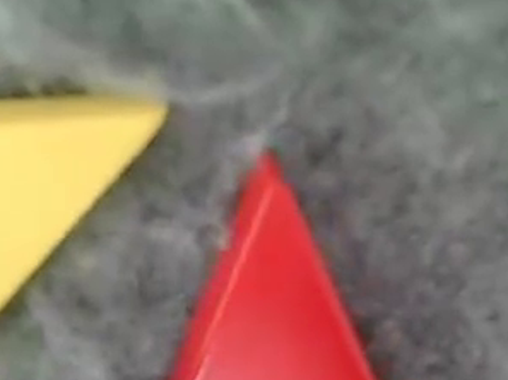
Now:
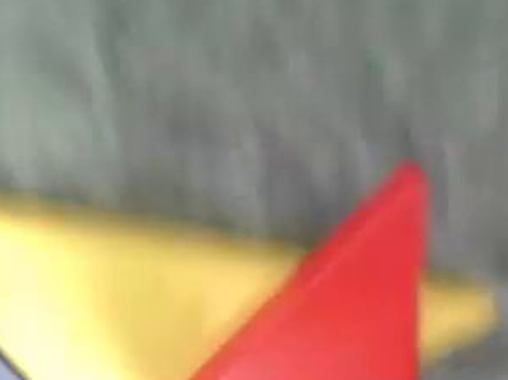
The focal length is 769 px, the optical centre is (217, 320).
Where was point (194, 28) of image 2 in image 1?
out of view
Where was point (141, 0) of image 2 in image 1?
out of view
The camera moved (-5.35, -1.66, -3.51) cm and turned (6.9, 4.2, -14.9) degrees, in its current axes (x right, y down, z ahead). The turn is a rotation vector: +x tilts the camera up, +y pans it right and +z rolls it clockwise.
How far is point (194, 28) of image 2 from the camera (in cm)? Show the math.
Same point in image 1: out of view, so can't triangulate
Estimated depth ≈ 11.1 cm
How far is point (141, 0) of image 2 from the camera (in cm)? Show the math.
Same point in image 1: out of view, so can't triangulate
Estimated depth ≈ 11.0 cm
